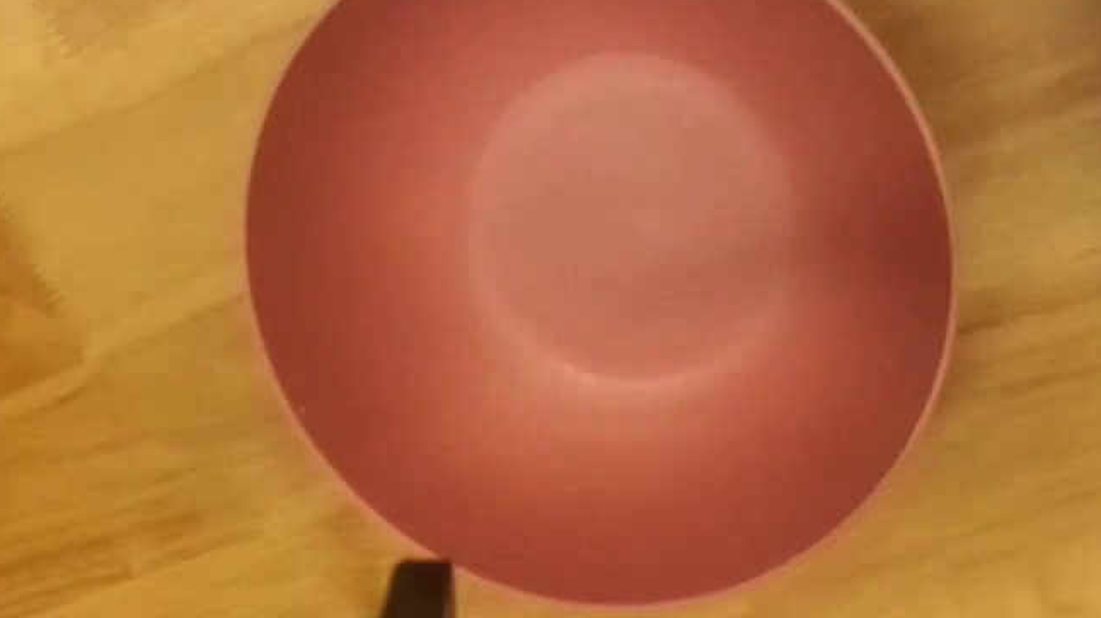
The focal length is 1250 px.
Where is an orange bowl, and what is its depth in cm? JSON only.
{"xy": [599, 232], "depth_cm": 36.4}
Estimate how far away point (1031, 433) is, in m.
0.358
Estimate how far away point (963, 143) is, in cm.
33.0
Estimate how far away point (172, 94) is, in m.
0.380
